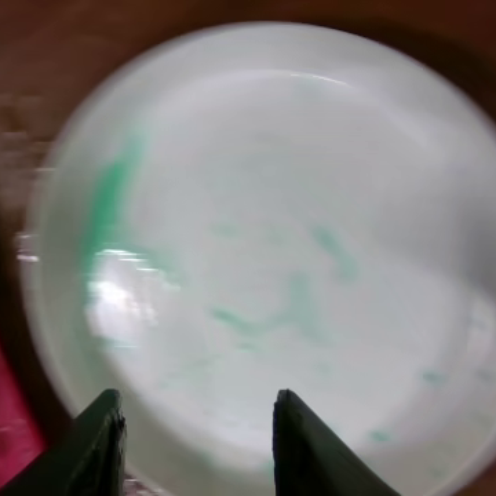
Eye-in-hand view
gripper-frame in-plane TCP move to the plate seen at column 290, row 240 (centimetres; count right and up as positive):
3.4, 0.2
remaining stroke from the fingertips to the plate seen at column 290, row 240 (centimetres):
8.4
